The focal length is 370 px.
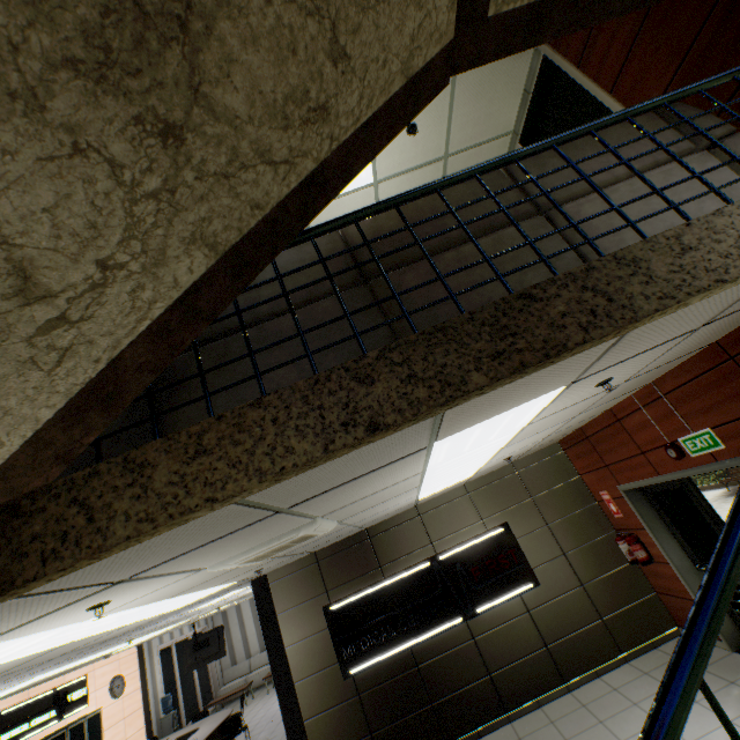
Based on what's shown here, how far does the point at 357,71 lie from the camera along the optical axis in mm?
1572

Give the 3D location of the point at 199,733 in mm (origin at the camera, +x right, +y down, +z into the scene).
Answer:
(-4246, 9053, 9211)

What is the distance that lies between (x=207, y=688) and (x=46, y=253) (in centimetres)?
2017

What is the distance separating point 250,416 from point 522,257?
5.15 feet

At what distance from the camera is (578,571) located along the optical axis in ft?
20.4

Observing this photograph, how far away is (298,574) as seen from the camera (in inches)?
259

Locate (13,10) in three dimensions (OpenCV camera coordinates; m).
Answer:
(-0.72, -0.73, 0.75)

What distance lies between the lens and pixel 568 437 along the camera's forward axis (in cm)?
669

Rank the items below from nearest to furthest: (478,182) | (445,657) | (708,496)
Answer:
1. (478,182)
2. (445,657)
3. (708,496)

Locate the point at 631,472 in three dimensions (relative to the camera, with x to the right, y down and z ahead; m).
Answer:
(3.81, 1.49, 5.38)

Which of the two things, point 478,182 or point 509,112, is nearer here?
point 478,182

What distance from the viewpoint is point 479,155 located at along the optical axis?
16.5ft

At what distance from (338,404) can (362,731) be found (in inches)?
271

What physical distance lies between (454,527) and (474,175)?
6101 millimetres

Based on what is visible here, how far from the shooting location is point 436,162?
15.9 feet

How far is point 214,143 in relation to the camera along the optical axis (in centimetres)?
123

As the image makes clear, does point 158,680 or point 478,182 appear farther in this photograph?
point 158,680

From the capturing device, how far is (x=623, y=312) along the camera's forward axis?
137cm

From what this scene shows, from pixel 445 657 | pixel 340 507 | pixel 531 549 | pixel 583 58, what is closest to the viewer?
pixel 340 507

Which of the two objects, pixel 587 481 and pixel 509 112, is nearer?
pixel 509 112

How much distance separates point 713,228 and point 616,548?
6.64 metres

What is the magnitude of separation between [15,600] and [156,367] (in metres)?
1.23

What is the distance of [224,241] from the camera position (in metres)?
1.47
